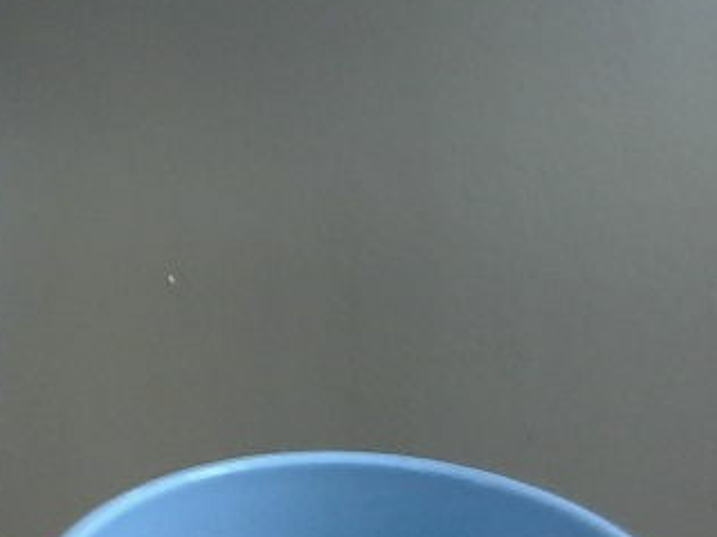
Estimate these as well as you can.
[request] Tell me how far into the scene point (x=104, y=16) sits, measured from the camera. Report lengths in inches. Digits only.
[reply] 9
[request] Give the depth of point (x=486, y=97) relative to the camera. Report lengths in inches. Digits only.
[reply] 10
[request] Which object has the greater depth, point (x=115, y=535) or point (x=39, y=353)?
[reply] point (x=39, y=353)
